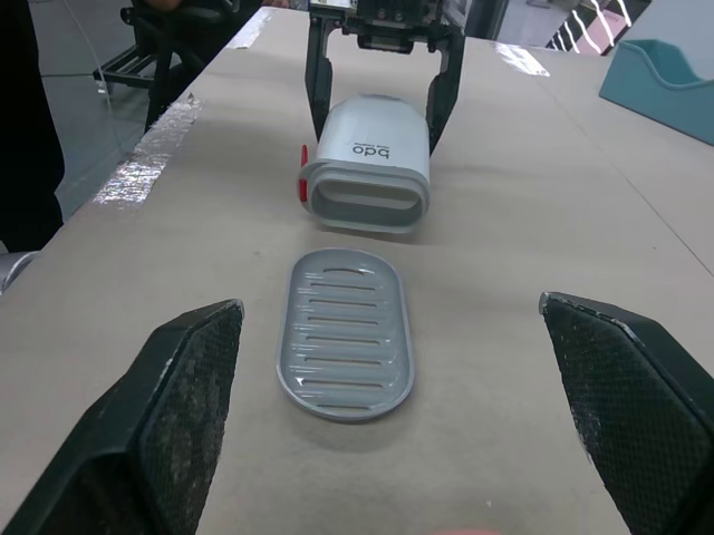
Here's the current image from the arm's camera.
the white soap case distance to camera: 9 inches
